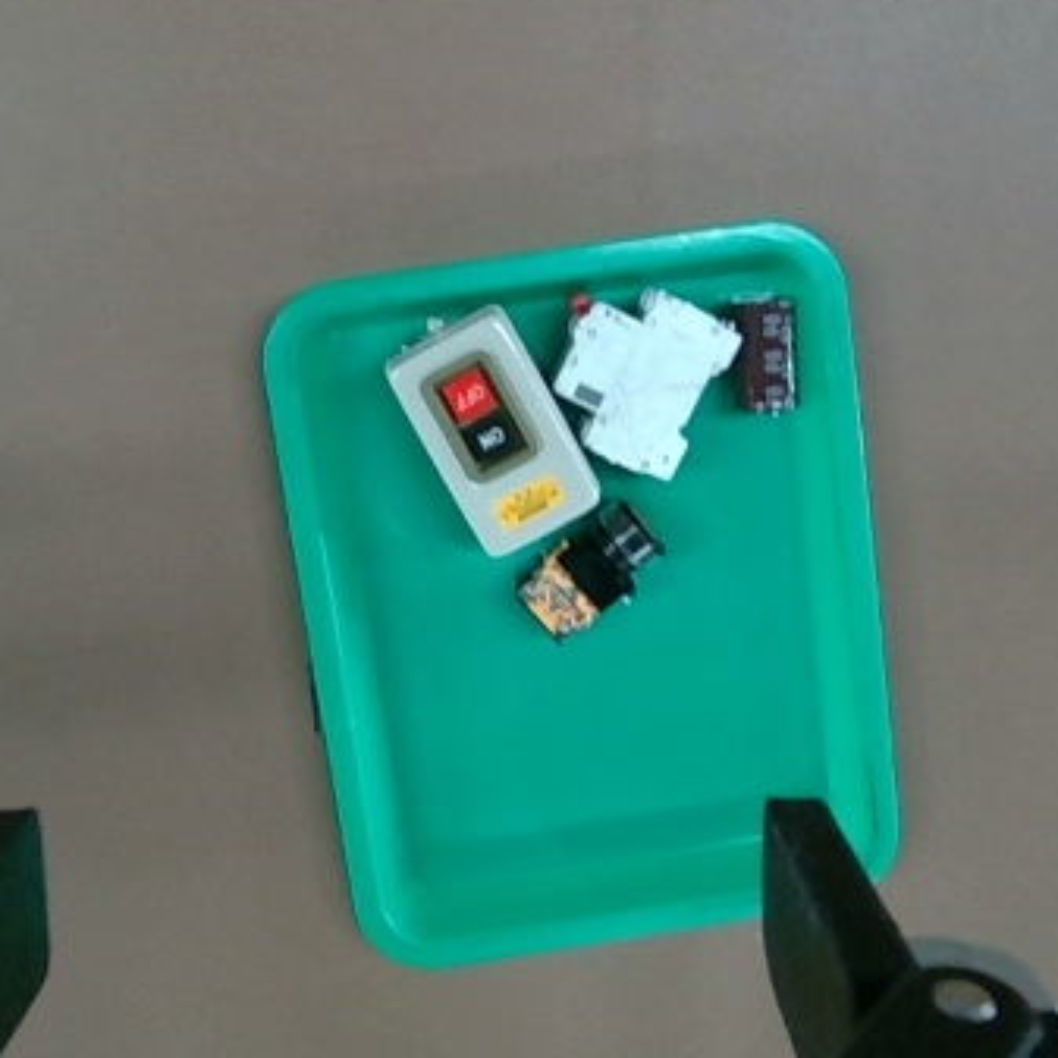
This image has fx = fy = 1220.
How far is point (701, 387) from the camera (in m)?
0.544
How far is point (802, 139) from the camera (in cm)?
56.2
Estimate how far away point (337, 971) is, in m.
0.610
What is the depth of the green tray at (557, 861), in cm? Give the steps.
Physical span: about 32.9 cm
Opposite edges: (543, 252), (640, 933)
Span in the image = sqrt((640 - 543)^2 + (933 - 252)^2) = 688 px
Distance = focal length * physical span / span in the image = 1220 * 32.9 / 688 = 58.3 cm
